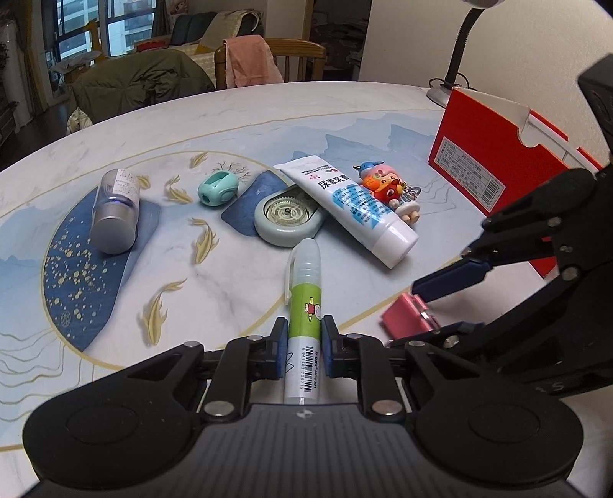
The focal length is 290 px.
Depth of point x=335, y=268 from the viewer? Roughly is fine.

roughly 8 in

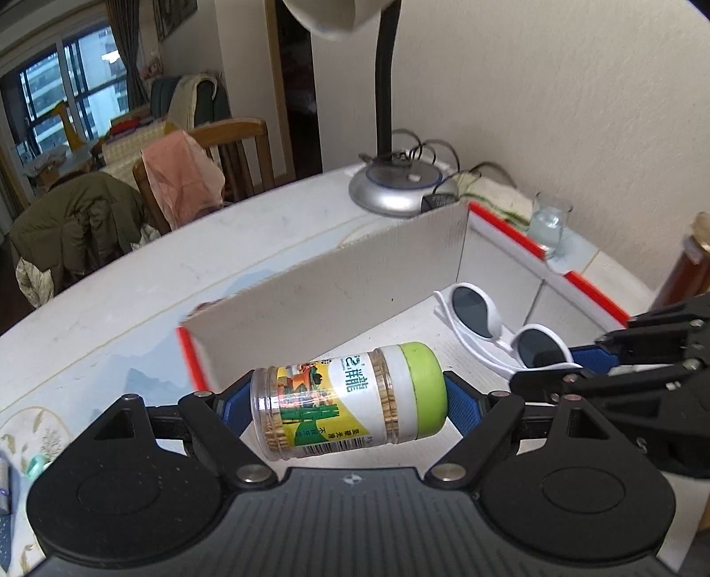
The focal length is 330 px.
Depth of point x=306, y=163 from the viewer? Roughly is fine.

roughly 96 in

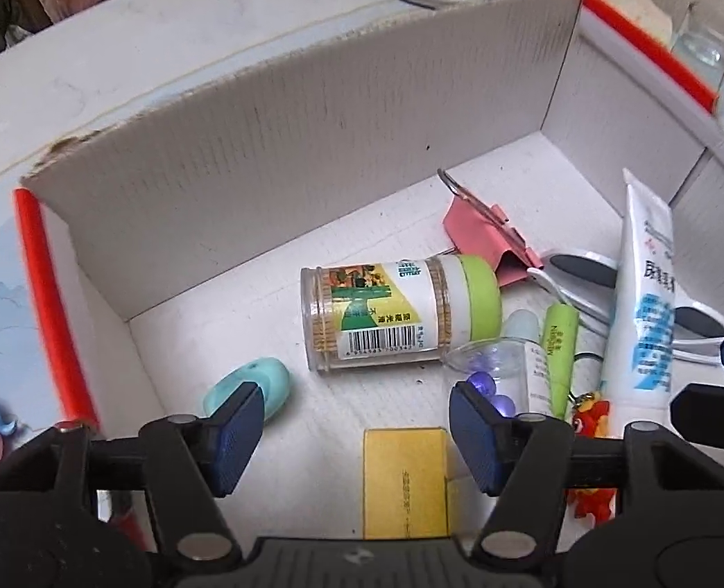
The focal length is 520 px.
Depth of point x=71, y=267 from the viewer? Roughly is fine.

roughly 6 in

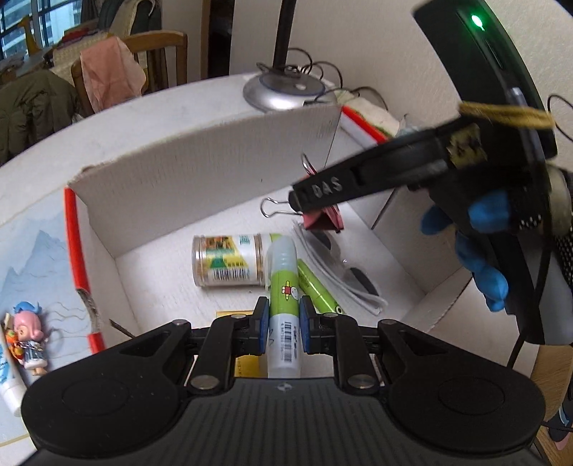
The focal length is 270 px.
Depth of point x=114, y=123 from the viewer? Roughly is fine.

roughly 14 in

